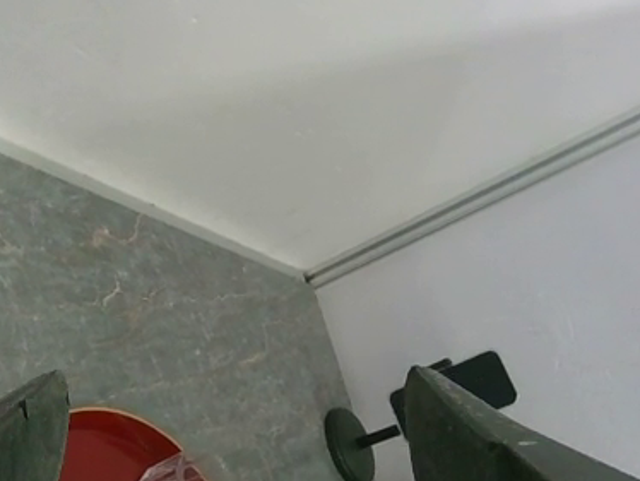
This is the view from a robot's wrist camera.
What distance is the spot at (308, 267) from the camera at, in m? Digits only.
1.112
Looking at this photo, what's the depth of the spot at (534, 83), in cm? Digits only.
84.8
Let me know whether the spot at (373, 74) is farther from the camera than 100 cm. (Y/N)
N
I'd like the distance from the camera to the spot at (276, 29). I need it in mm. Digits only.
619
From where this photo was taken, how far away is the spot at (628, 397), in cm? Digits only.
90.3
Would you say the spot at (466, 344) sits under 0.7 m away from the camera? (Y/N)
N
